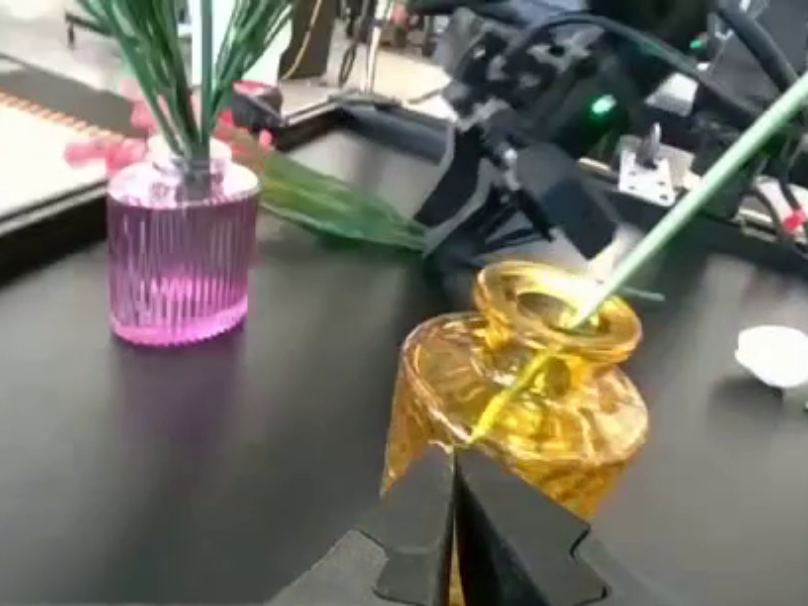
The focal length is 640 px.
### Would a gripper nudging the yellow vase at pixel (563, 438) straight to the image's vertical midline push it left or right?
left

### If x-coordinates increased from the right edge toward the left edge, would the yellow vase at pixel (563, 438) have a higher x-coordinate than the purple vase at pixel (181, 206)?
no

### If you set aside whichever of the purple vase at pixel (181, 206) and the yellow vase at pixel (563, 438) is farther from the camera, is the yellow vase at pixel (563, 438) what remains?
yes

